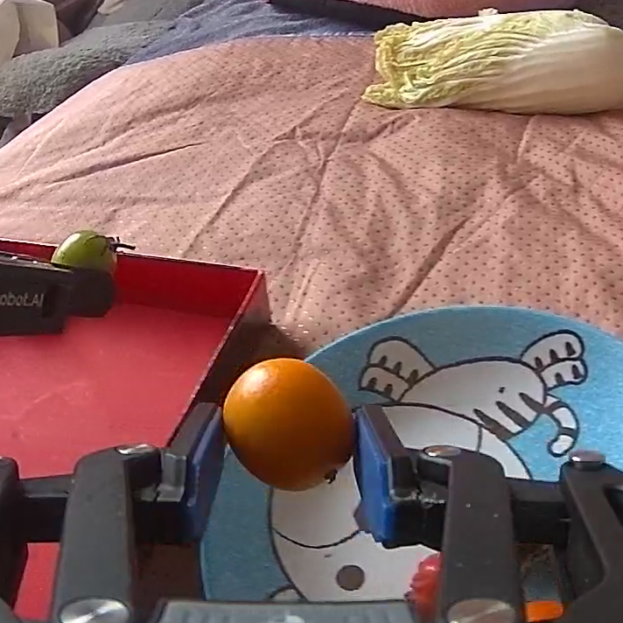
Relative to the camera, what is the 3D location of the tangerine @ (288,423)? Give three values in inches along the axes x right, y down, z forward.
(0.0, 1.3, 5.2)
